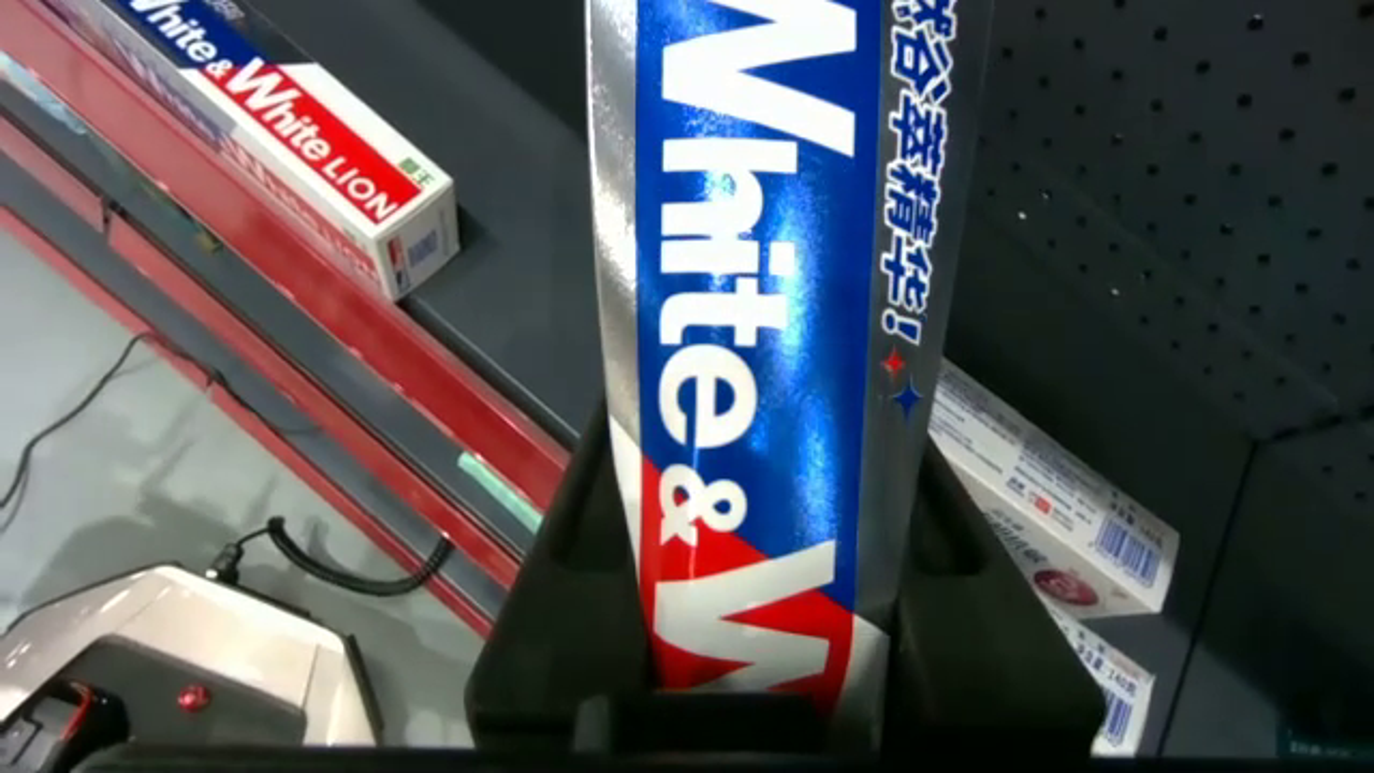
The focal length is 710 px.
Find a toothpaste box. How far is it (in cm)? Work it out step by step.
Location: (323, 157)
Endpoints: (223, 156), (309, 60)
Apparent size = sqrt((309 - 223)**2 + (156 - 60)**2) = 129 px
Physical size ~ 5.6 cm
Distance from the camera = focal length * physical size / apparent size = 710 * 5.6 / 129 = 30.8 cm
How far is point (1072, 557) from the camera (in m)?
0.297
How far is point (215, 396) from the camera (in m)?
1.043
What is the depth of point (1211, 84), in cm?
34.1
